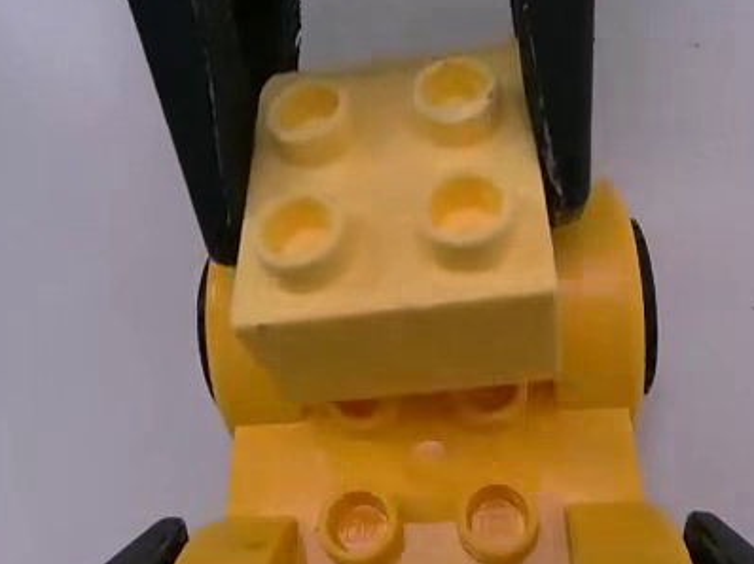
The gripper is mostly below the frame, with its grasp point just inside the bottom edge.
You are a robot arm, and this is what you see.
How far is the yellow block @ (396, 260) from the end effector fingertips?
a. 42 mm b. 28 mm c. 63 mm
a
